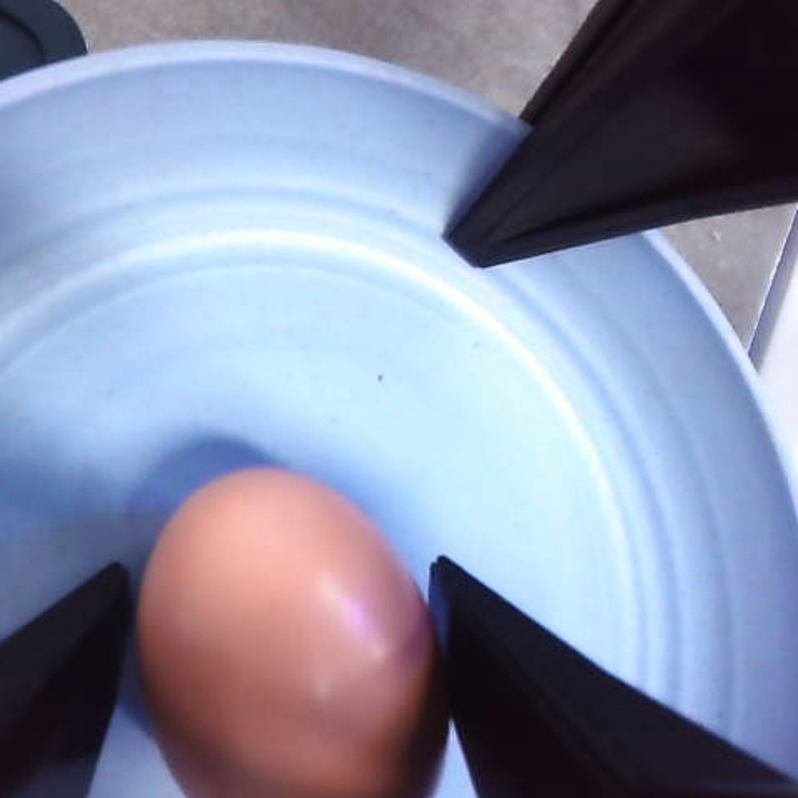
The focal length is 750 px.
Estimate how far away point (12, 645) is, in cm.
9.4
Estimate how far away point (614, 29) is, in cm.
10.4
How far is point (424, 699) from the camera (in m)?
0.103
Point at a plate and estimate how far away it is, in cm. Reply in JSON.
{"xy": [138, 273], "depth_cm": 14.2}
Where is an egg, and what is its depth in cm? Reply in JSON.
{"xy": [286, 644], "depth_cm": 9.8}
